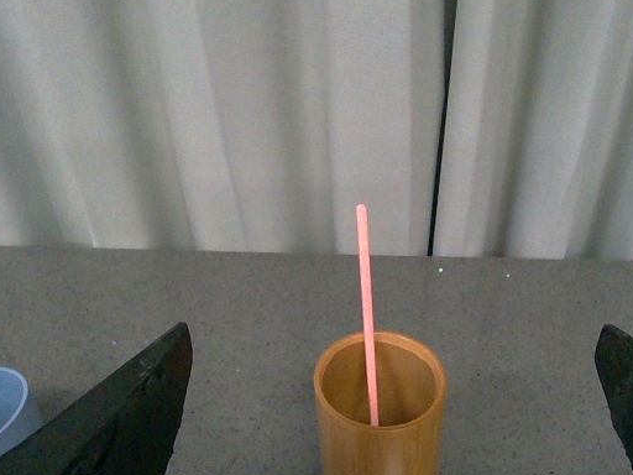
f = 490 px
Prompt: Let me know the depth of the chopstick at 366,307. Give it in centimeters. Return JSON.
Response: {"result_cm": 31.4}

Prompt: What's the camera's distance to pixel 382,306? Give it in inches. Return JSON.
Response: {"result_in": 22.1}

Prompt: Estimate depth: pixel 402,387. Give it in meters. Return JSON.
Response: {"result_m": 0.339}

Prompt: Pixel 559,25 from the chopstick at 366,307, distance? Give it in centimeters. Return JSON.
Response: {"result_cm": 39.4}

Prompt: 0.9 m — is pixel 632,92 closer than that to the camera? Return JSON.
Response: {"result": true}

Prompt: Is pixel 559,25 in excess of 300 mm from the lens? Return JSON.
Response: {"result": true}

